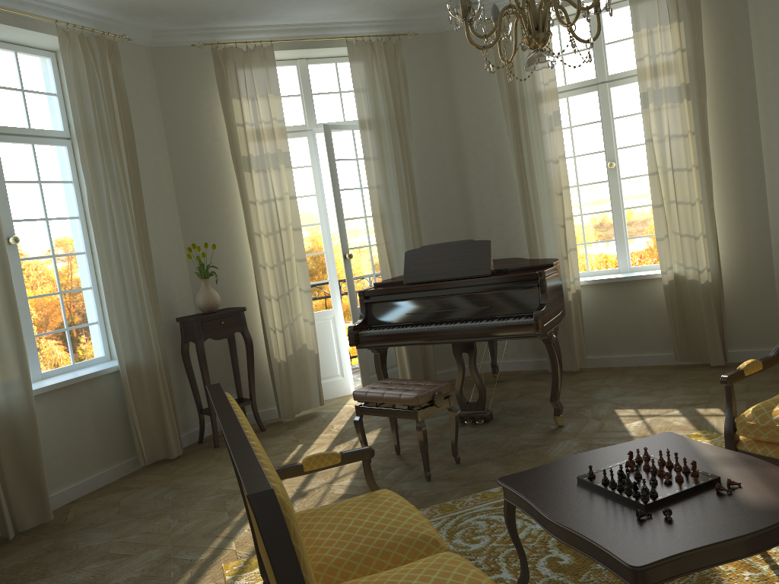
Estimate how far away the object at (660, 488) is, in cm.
254.5
